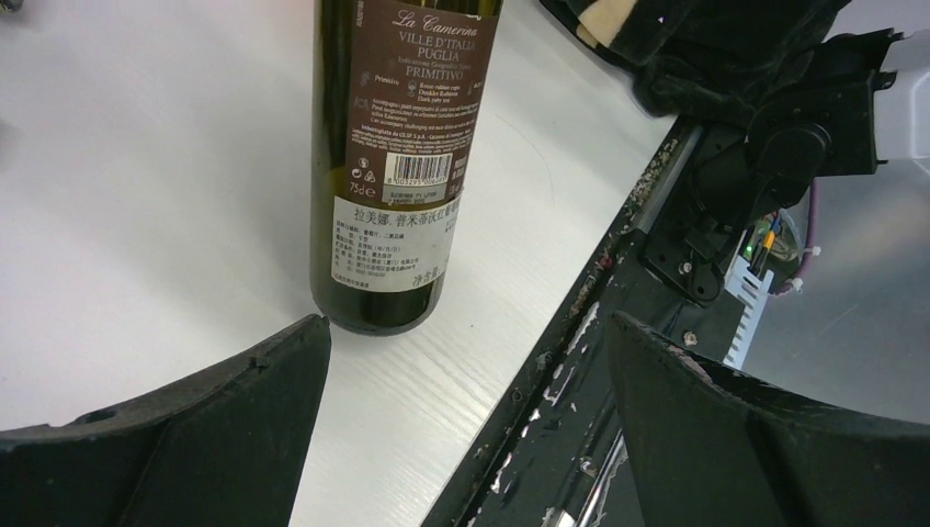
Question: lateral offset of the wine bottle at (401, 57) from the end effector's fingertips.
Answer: 2.3 centimetres left

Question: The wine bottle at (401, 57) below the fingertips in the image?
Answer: no

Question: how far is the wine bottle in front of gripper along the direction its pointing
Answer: about 8.3 centimetres

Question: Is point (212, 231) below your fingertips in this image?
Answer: no

